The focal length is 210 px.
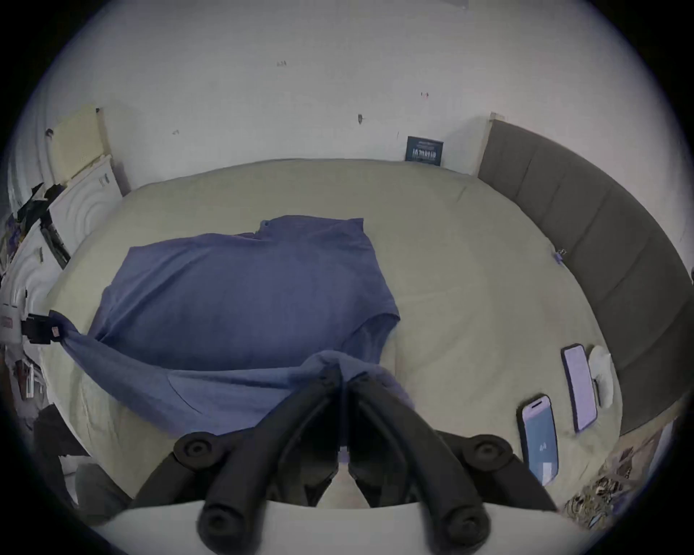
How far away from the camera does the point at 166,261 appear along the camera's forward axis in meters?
0.32

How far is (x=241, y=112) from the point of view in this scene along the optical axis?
0.65 m

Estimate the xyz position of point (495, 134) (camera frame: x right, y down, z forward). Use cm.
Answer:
(63.4, -61.5, 58.0)

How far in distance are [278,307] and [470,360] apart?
27.5cm

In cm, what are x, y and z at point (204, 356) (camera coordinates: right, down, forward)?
(-17.6, 9.7, 20.1)

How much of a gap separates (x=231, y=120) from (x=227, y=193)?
49.9 centimetres

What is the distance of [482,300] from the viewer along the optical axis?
29.2cm

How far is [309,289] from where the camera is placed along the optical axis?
295 mm

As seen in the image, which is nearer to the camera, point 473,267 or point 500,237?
point 473,267

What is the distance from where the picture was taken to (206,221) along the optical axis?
1.453ft

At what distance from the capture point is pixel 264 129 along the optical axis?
725mm

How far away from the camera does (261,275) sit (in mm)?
308

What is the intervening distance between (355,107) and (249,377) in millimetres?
972

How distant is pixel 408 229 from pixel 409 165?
1.747ft

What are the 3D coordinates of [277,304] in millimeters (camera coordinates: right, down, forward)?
(-98, 38, 276)

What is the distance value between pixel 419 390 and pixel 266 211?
483mm

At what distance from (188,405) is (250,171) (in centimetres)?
82.4

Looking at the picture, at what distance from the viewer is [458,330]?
10.25 inches

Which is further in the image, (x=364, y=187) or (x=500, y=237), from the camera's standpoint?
(x=364, y=187)

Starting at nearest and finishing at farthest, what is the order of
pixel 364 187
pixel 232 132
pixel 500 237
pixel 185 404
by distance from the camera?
pixel 185 404
pixel 500 237
pixel 364 187
pixel 232 132

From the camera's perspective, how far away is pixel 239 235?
14.99 inches

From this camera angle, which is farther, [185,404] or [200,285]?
[200,285]

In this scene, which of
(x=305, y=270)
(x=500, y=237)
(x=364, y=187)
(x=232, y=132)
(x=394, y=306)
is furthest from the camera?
(x=232, y=132)
